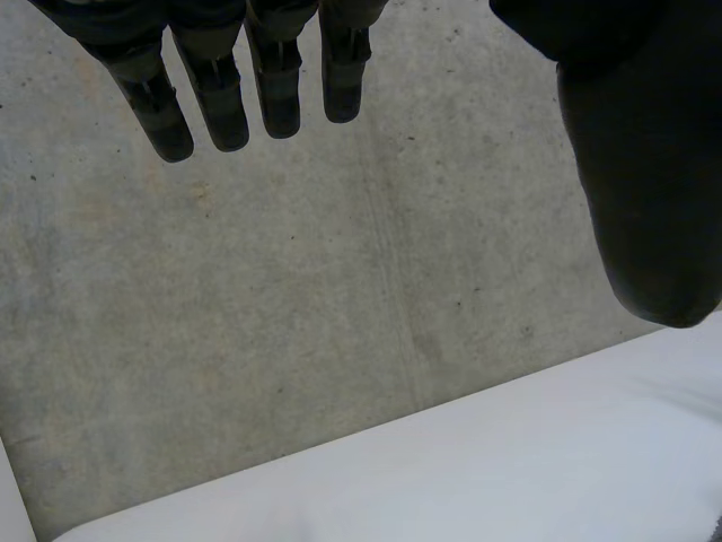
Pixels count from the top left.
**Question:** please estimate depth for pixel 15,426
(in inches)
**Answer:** 23.0 in

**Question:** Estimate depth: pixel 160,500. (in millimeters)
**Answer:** 620 mm

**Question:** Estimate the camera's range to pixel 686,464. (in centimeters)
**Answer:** 46.6 cm

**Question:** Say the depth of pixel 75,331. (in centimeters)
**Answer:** 59.3 cm

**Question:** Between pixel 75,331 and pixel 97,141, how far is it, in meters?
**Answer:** 0.256 m

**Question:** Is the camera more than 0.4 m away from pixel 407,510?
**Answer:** Yep

